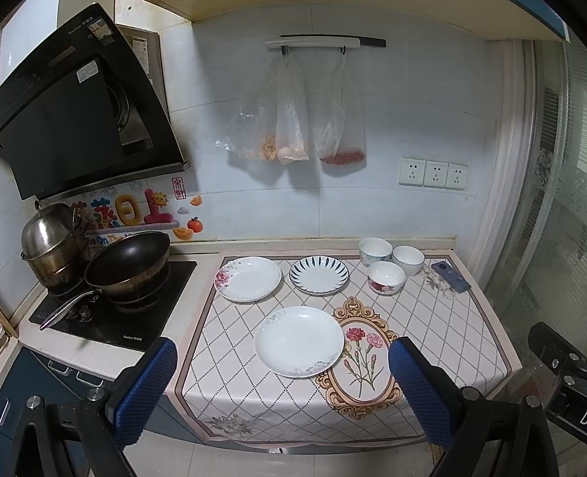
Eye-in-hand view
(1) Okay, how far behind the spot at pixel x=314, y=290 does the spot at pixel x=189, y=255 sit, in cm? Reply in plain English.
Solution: About 18.0cm further away.
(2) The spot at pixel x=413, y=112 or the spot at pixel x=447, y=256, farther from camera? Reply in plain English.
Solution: That's the spot at pixel x=447, y=256.
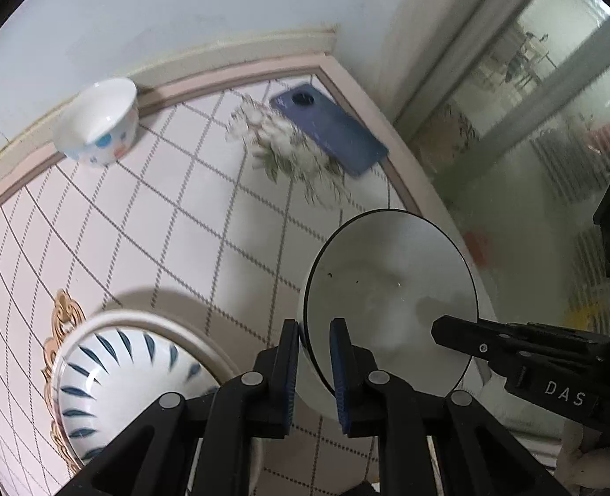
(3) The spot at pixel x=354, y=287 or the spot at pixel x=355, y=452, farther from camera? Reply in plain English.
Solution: That's the spot at pixel x=355, y=452.
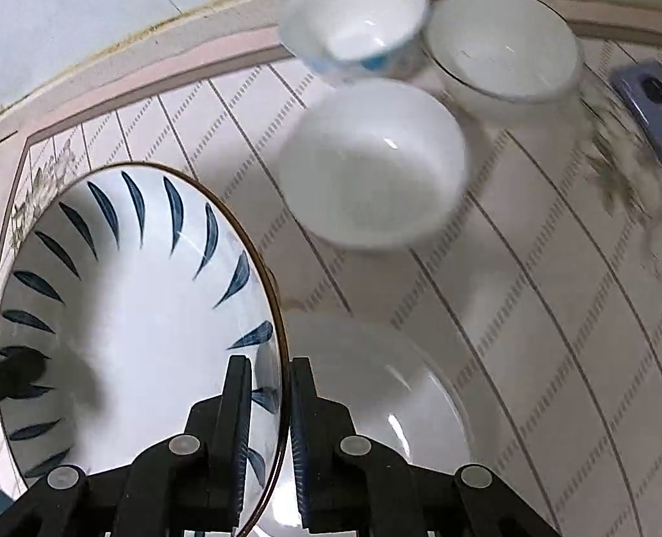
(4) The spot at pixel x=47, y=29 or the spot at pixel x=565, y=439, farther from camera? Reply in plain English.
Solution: That's the spot at pixel x=47, y=29.
